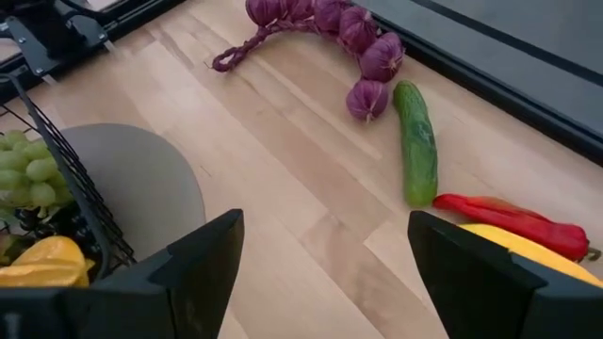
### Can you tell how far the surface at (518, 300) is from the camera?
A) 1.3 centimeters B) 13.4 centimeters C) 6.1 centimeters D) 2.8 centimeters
C)

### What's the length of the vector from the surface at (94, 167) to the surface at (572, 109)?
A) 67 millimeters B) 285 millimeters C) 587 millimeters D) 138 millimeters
C)

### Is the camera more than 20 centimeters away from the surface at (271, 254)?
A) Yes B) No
A)

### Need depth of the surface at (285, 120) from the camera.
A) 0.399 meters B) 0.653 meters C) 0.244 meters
A)

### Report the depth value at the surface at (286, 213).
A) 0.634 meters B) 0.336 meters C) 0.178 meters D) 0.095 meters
B)

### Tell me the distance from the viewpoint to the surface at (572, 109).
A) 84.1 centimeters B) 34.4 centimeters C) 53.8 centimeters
B)

